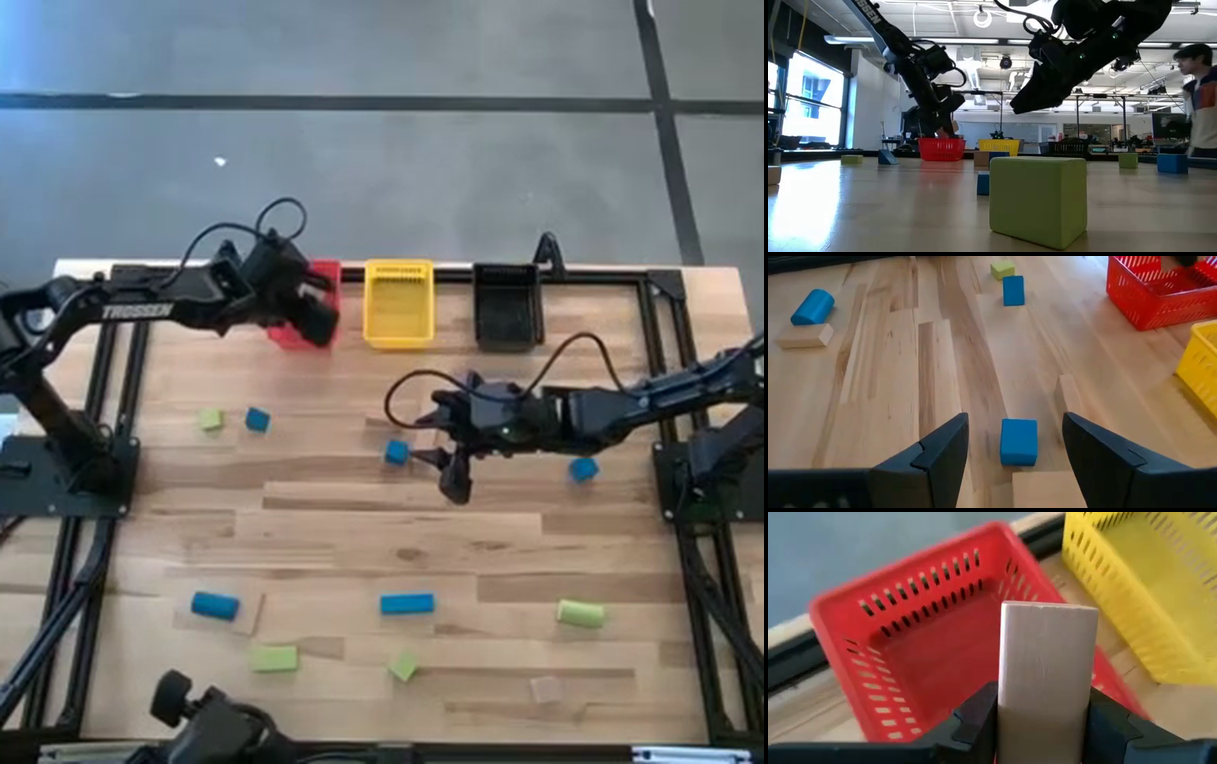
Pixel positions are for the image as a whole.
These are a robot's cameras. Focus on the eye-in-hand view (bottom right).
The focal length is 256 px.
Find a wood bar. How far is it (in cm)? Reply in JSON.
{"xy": [1046, 687], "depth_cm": 8.1}
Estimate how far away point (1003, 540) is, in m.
0.154
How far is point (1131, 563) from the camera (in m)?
0.213
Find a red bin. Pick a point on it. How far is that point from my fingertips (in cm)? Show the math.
Where the fingertips would meet: pixel (1036, 694), depth ≈ 11.0 cm
Red bin: pixel (908, 655), depth ≈ 17.3 cm
Forward = object depth - fingertip depth = 17.3 - 11.0 = 6.3 cm
Right of the fingertips ≈ -8.1 cm
Down from the fingertips ≈ -1.5 cm
Total distance = sqrt(forward^2 + right^2 + down^2) = sqrt(6.3^2 + (-8.1)^2 + (-1.5)^2) = 10.4 cm
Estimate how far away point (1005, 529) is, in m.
0.149
